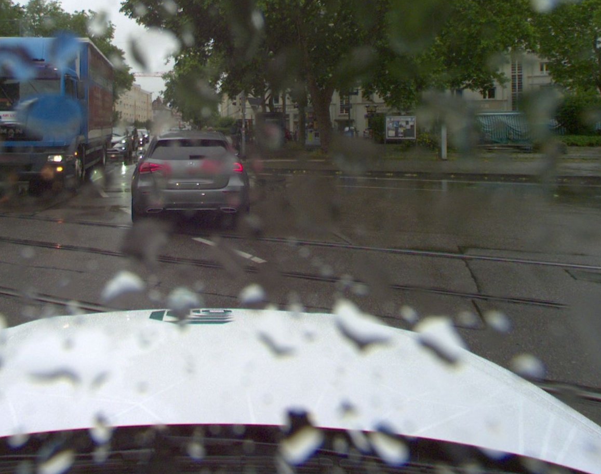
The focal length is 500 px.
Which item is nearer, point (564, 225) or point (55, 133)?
point (564, 225)

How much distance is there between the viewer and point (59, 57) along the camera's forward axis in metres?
10.6

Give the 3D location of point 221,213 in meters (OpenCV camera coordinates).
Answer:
(-1.12, -0.30, 7.00)

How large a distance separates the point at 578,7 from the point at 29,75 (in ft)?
164

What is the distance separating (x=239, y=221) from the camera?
23.1 ft

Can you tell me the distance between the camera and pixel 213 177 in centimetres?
691

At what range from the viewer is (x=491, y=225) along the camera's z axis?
8.46 meters

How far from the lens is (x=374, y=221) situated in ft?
27.9

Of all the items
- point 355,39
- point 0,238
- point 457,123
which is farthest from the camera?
point 457,123

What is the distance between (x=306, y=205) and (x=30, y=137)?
5983 millimetres

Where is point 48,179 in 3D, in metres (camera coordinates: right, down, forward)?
(-5.40, -1.09, 10.02)

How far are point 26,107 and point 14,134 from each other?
61cm

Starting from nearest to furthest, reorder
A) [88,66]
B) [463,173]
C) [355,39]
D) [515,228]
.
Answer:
[515,228] < [88,66] < [463,173] < [355,39]

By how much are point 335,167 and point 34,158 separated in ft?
40.6

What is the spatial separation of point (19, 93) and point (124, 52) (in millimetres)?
54250

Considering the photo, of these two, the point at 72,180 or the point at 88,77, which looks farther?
the point at 88,77

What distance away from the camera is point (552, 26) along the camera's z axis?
5657 cm

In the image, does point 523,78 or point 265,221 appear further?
point 523,78

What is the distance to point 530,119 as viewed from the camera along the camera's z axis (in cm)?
4207

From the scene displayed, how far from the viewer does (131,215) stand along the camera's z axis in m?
6.58

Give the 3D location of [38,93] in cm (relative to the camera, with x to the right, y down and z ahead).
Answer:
(-668, -345, 1144)

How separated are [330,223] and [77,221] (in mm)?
3867

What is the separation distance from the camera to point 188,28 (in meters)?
26.5
